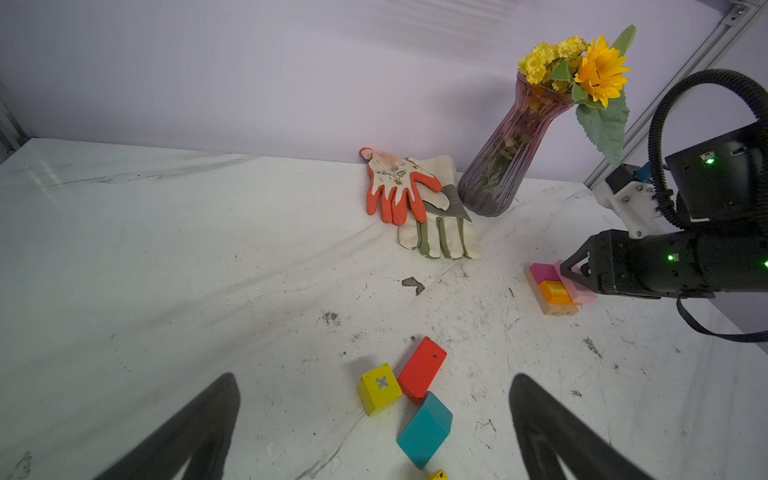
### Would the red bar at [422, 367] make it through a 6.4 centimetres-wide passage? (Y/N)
Y

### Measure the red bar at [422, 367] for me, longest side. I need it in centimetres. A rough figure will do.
About 6 centimetres, I think.

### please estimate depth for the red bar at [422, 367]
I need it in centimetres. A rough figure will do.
About 28 centimetres from the camera.

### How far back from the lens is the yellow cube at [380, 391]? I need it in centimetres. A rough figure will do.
25 centimetres.

